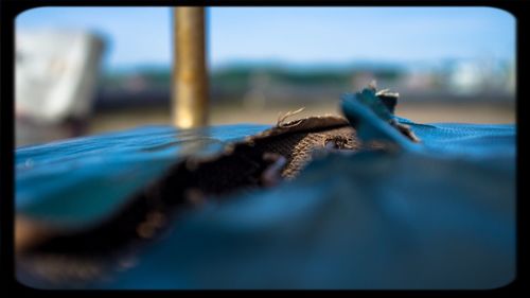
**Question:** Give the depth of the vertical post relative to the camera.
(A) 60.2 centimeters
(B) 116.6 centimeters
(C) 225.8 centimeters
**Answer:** B

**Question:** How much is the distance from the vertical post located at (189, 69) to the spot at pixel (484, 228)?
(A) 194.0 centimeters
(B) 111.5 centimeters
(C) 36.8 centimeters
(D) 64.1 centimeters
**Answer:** D

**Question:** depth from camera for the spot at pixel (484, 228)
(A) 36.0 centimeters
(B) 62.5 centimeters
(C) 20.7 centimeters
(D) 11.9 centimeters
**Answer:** B

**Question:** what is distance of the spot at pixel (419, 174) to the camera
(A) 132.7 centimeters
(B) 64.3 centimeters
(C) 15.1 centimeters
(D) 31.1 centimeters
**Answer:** B

